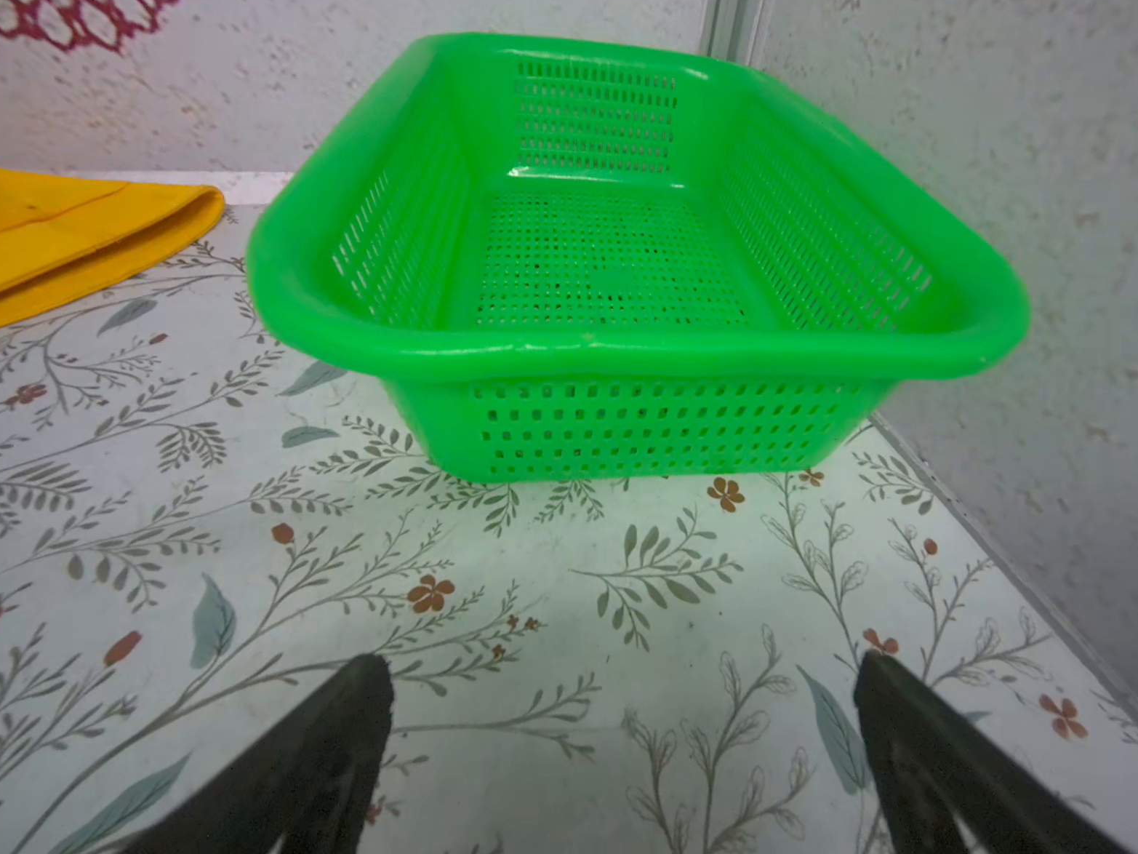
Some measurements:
Query: Suppose a robot must pull the cloth at pixel column 57, row 222, not push it, so it lines up with the image centre. Which side of the cloth at pixel column 57, row 222 should the gripper hold, right or left?
a: left b: right
Result: b
Query: To drag the cloth at pixel column 57, row 222 toward the centre of the photo, which way should it be pulled, right or left?
a: right b: left
Result: a
